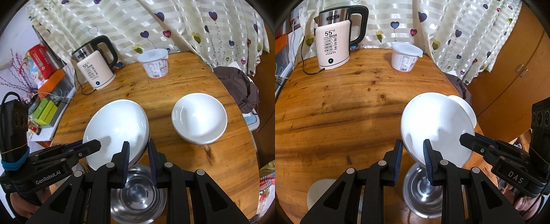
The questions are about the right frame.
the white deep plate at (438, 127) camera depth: 0.172 metres
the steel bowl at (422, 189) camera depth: 0.181 metres
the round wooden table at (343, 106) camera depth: 0.228 metres
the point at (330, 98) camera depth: 0.226 metres
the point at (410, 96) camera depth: 0.317 metres
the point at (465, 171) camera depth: 0.067 metres
